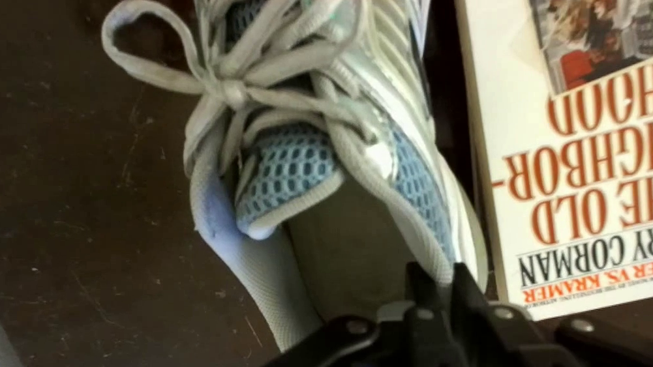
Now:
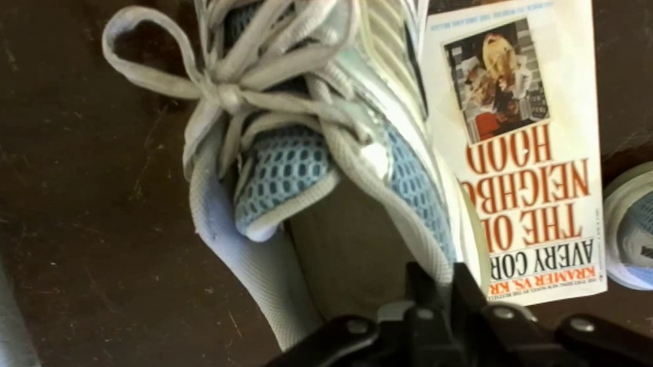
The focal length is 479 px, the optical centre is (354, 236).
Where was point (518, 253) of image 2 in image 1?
[613, 238]
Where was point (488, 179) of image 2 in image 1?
[576, 142]
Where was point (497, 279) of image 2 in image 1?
[584, 272]
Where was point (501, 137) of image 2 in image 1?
[595, 84]
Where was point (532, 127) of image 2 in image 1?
[638, 68]
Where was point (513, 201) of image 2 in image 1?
[608, 170]
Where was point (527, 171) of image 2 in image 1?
[629, 129]
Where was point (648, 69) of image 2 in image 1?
out of view
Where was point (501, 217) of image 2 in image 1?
[592, 191]
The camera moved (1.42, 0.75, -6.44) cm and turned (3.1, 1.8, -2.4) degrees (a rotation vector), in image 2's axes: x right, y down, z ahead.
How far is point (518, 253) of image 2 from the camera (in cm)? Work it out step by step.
In image 1: (613, 238)
Lens distortion: small
Corrected for the turn = (613, 238) rotated by (-3.1, -1.8, 2.4) degrees = (594, 274)
Parallax in x = 594 - 518 = 76 px
Pixels from centre = 594 - 354 = 240 px
Depth = (focal length * move right - pixels from centre * move ahead) / parallax = (479 * 1.42 - 240 * (-6.44)) / 76 = (680.18 - (-1545.6)) / 76 = 2225.78 / 76 = 29.3 cm
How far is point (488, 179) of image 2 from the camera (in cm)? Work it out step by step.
In image 1: (576, 142)
Lens distortion: small
Corrected for the turn = (576, 142) rotated by (-3.1, -1.8, 2.4) degrees = (559, 179)
Parallax in x = 559 - 488 = 71 px
Pixels from centre = 559 - 354 = 205 px
Depth = (focal length * move right - pixels from centre * move ahead) / parallax = (479 * 1.42 - 205 * (-6.44)) / 71 = (680.18 - (-1320.2)) / 71 = 2000.38 / 71 = 28.2 cm
